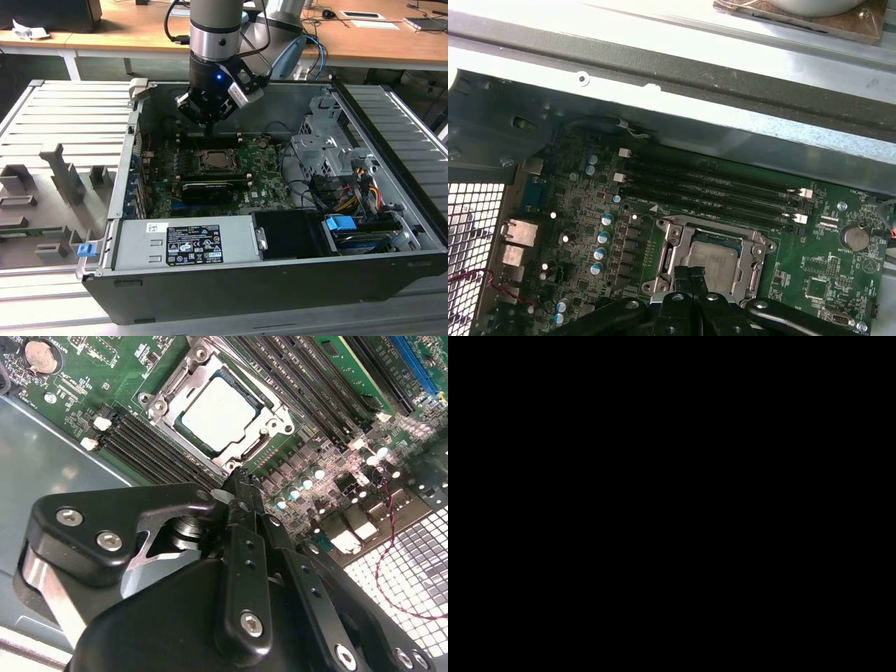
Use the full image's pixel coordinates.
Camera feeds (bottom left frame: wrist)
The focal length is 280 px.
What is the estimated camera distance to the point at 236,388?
0.19 m

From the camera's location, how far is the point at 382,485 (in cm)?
21.6

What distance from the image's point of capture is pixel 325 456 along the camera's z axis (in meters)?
0.22

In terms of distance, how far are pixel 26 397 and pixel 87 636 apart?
217mm

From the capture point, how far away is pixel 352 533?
0.23 metres

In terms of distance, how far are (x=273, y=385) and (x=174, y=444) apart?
0.09 meters

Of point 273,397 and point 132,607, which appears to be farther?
point 273,397

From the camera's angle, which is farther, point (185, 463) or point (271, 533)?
point (185, 463)

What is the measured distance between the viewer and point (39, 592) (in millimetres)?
75

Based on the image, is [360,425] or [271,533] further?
[360,425]

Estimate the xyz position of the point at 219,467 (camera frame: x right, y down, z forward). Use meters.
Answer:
(-0.003, -0.029, 0.229)

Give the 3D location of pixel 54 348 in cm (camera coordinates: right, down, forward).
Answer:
(-11.2, -10.3, 18.3)

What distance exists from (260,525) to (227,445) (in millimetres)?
107

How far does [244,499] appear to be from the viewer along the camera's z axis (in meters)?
0.13

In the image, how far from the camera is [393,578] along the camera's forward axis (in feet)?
0.67

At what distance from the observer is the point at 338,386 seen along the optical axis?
0.19m

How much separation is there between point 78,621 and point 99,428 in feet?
0.54
